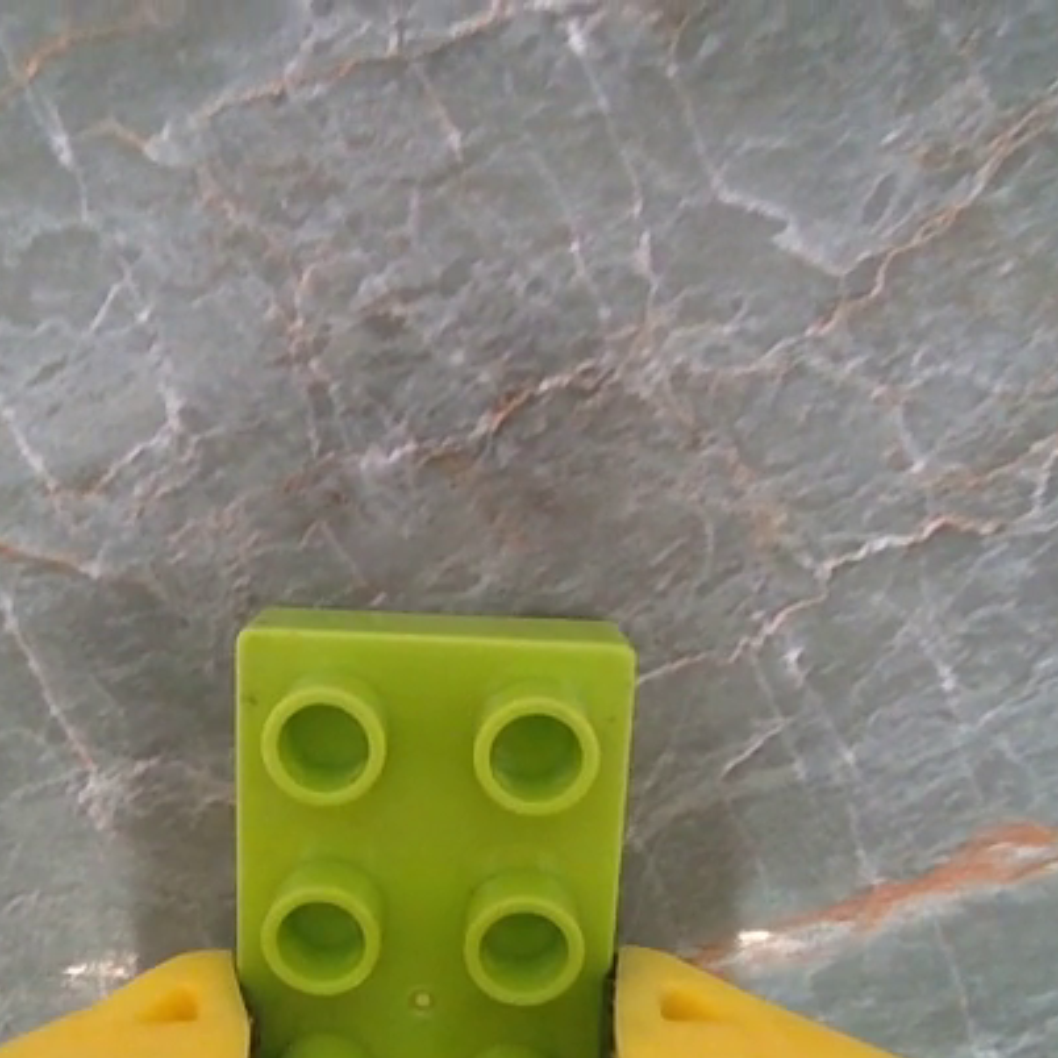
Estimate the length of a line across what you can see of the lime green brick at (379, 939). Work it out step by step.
Real span ≈ 3.1 cm
Endpoints: (238, 935), (614, 947)
Span in pixels = √((614 − 238)² + (947 − 935)²) = 376 px
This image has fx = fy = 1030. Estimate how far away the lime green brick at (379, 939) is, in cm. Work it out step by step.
Depth = focal length × real span / span in pixels = 1030 × 3.1 / 376 = 8.5 cm
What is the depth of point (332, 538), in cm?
8.9
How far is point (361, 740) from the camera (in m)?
0.080
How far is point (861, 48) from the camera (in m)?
0.081
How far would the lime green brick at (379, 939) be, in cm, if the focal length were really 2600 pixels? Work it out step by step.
Depth = focal length × real span / span in pixels = 2600 × 3.1 / 376 = 21.4 cm
